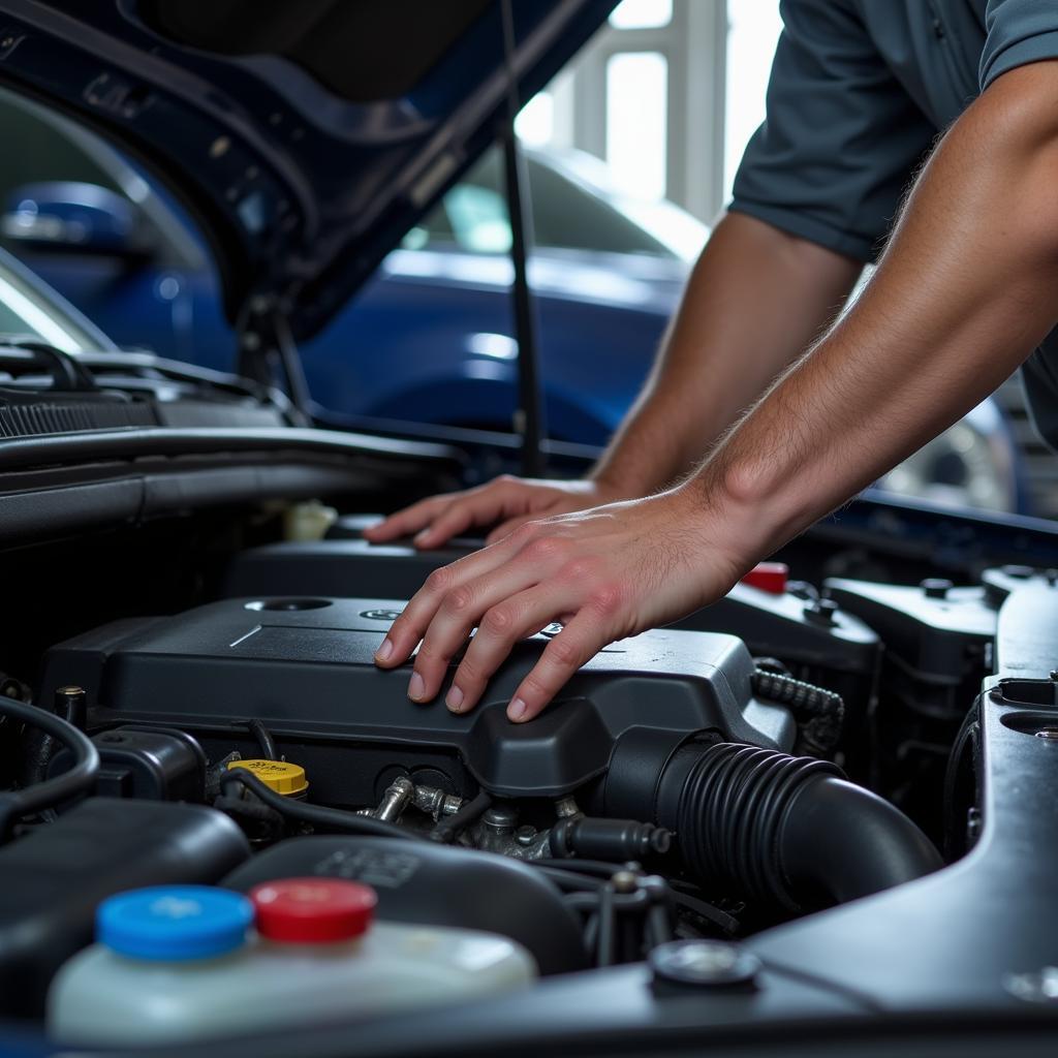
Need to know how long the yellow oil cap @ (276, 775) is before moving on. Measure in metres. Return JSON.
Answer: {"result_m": 0.05}
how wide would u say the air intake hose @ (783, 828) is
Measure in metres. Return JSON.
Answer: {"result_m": 0.09}
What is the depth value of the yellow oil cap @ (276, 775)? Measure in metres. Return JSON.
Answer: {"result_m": 1.35}
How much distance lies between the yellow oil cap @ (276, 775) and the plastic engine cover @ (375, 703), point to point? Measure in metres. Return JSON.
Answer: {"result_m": 0.11}
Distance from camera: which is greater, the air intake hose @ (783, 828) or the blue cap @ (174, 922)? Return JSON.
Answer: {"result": "air intake hose"}
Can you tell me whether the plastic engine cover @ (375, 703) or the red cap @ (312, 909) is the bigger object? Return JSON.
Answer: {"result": "plastic engine cover"}
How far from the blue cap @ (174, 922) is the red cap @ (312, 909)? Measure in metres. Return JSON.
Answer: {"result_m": 0.07}
